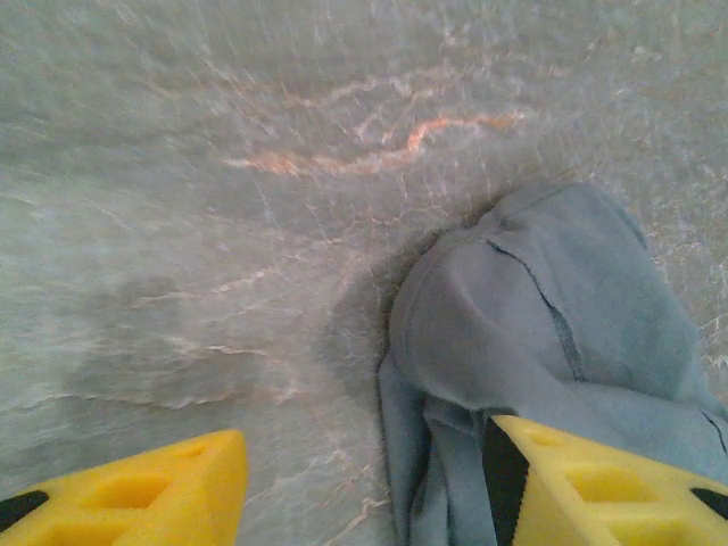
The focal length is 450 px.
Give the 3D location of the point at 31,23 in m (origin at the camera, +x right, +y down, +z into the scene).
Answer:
(-0.119, -0.092, 0.162)

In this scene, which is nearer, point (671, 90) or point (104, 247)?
point (104, 247)

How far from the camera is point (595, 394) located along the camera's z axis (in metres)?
0.190

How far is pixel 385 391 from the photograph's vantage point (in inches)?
8.27

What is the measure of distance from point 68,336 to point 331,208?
4.61 inches

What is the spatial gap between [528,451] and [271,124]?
0.172m

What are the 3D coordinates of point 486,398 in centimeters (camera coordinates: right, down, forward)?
(4.8, 4.6, 16.6)

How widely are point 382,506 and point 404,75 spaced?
0.215 metres

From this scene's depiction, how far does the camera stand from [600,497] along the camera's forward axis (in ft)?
0.230

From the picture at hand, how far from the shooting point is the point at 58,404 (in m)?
0.158

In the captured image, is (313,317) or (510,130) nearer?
(313,317)

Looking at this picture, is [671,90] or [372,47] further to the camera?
[671,90]

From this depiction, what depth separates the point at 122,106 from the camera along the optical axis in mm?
173

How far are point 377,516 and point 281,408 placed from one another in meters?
0.072

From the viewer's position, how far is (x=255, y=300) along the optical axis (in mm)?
191

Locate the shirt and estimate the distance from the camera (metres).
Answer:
[546, 330], 0.194 metres

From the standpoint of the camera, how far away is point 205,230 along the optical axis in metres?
0.184

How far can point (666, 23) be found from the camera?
0.344m
